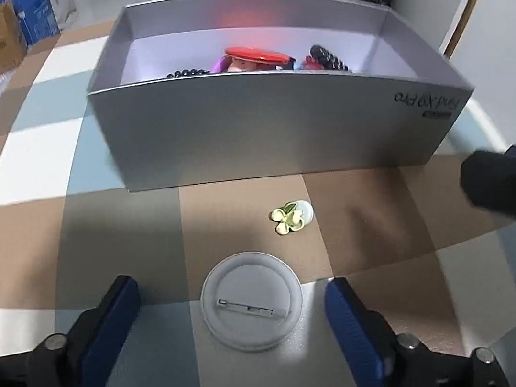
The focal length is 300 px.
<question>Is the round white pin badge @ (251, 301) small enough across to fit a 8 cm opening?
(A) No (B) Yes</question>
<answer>B</answer>
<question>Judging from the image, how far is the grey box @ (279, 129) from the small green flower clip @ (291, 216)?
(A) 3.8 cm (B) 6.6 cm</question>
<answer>A</answer>
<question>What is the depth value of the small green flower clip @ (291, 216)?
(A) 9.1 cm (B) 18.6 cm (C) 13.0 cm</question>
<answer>C</answer>
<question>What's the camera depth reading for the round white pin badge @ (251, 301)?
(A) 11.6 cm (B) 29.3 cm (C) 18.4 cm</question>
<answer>A</answer>
